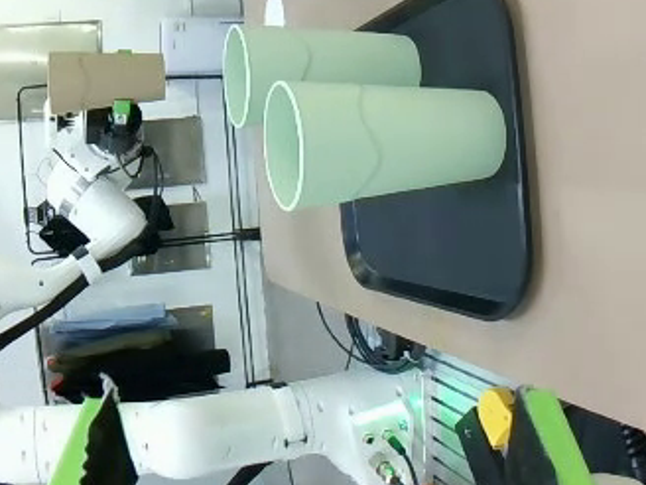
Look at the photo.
Would you say pixel <639, 12> lies more than 70 cm from where the camera is? no
What's the distance from my viewpoint to pixel <595, 38>? Answer in a sentence. It's 39.4 cm away.
Depth comparison between pixel <643, 308> and pixel <32, 8>: which is farther? Answer in a sentence. I'd go with pixel <32, 8>.
How far is pixel <14, 237> from me, looking through this camera? Tell me briefly. Maybe 399.5 cm.
Assess if pixel <581, 328> is at a larger distance from the camera than pixel <34, 190>. no
Distance between pixel <595, 38> and pixel <34, 190> please
Tell me briefly. approx 407.6 cm
